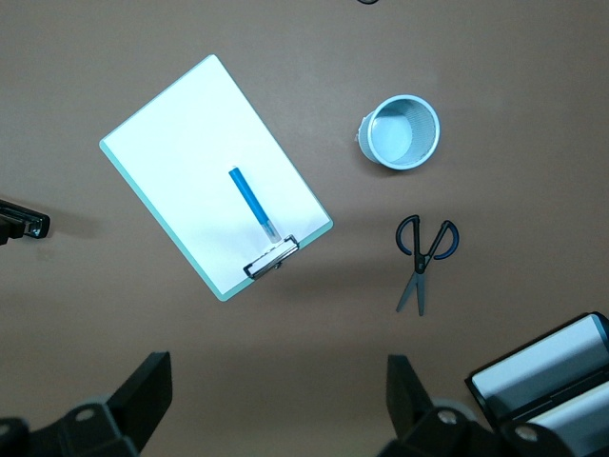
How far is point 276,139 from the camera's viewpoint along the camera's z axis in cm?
55.3

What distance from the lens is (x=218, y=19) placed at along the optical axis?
0.525 m

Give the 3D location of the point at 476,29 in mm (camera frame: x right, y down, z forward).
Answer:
(243, -288, 524)

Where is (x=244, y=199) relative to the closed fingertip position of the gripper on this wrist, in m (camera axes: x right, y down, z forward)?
(-0.086, -0.107, 0.402)

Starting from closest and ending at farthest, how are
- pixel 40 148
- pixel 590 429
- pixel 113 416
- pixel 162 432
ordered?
pixel 113 416 < pixel 590 429 < pixel 40 148 < pixel 162 432

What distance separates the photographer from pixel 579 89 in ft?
1.759

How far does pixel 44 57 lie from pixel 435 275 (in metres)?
0.676

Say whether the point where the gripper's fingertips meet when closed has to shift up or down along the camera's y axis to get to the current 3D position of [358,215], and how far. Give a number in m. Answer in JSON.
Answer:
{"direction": "up", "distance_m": 0.082}

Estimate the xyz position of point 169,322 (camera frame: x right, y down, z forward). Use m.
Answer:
(-0.226, 0.152, 0.604)

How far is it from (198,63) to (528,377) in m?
0.707

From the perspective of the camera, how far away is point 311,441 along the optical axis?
64.0 centimetres

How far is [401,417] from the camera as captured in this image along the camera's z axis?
5.00 inches

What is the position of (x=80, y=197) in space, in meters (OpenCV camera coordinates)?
(-0.353, -0.051, 0.570)

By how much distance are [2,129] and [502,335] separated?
85.1 centimetres

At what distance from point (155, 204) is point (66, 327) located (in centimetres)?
26.4

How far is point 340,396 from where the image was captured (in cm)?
62.5

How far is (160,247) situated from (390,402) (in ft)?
1.694

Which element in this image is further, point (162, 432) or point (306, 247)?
point (162, 432)

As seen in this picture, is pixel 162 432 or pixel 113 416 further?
pixel 162 432

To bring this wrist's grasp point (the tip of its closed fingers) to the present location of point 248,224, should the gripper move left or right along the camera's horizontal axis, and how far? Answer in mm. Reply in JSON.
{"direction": "left", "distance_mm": 79}

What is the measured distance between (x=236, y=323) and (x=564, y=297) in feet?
1.757

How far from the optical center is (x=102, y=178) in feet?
1.852

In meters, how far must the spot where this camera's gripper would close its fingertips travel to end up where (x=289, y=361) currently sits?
0.478

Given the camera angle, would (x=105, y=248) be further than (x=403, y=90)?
Yes

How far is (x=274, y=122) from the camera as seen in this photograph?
549 millimetres

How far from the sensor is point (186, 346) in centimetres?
61.1

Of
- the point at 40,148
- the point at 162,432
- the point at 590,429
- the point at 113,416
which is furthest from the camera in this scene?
the point at 162,432
